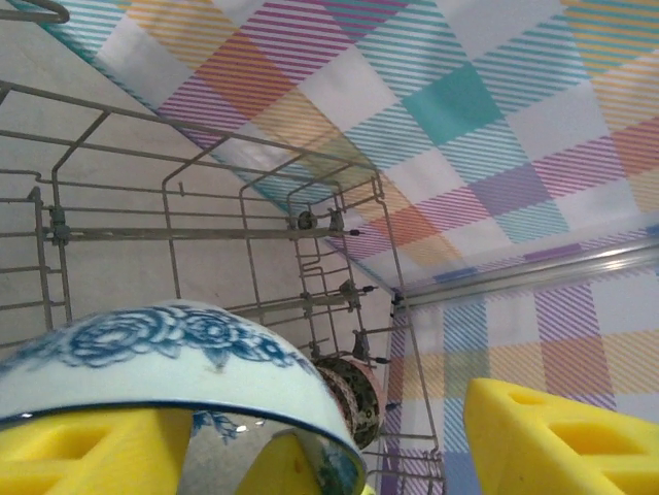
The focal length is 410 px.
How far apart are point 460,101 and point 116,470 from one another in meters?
0.488

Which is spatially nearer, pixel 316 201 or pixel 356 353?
pixel 356 353

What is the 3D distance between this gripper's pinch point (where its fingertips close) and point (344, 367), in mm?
416

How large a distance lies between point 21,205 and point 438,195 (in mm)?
511

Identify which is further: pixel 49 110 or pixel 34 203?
pixel 49 110

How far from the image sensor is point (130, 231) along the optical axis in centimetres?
42.5

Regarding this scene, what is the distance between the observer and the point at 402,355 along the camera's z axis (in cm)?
83.6

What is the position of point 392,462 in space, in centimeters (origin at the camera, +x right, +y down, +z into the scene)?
(12.7, 39.1, 73.6)

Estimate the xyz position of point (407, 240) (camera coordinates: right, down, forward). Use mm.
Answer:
(148, -14, 718)

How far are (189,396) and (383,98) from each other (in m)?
0.460

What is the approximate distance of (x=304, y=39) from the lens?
1.400ft

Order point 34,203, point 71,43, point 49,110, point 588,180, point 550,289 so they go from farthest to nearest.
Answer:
point 550,289 → point 588,180 → point 71,43 → point 49,110 → point 34,203

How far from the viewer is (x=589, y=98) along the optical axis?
435mm

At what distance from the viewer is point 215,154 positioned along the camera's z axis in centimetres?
58.9

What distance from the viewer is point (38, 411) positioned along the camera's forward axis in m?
0.069

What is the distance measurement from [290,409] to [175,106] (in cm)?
52.8

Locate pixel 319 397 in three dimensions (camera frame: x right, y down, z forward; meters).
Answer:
(-0.001, 0.036, 0.097)

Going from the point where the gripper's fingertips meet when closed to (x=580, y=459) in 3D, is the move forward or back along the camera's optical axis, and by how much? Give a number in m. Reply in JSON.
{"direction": "back", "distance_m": 0.034}

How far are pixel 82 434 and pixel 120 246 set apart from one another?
412 millimetres

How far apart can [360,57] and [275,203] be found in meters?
0.268

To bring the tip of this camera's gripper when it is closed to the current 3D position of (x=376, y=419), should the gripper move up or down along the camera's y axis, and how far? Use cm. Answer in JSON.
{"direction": "down", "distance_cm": 16.5}

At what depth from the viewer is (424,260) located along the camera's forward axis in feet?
2.506

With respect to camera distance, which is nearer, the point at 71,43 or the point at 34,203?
the point at 34,203

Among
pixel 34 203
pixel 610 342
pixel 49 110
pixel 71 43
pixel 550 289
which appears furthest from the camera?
pixel 550 289

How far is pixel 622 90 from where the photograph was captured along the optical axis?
1.381ft

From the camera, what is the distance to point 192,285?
0.493 metres

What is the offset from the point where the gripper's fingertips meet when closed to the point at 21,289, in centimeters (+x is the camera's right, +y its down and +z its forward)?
(-27.2, 0.1, 26.5)
